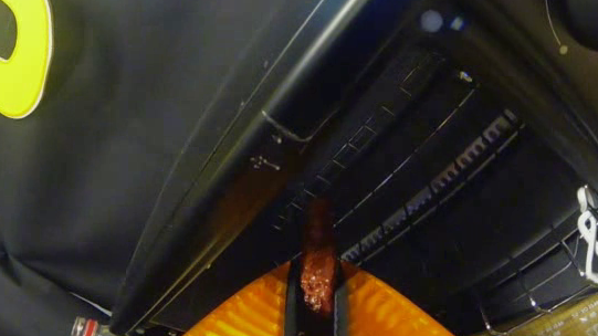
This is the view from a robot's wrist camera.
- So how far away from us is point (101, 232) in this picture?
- 625 millimetres.
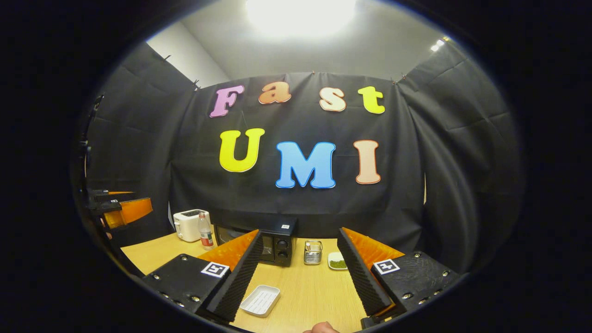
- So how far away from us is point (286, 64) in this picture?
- 2060 millimetres.
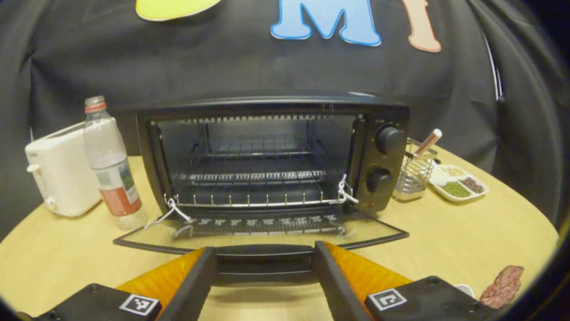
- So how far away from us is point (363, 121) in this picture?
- 256 millimetres.
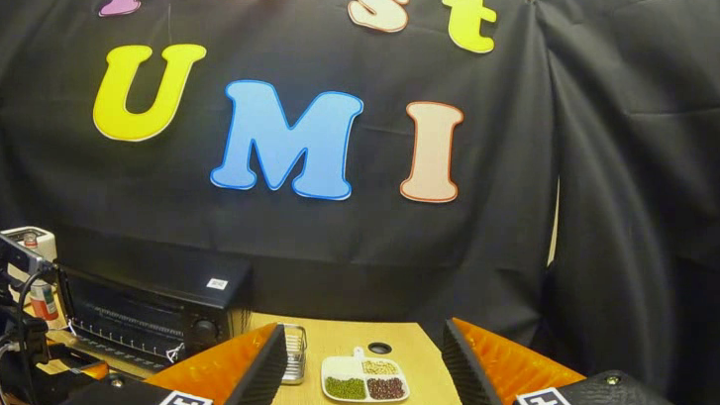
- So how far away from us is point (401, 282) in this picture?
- 815 millimetres.
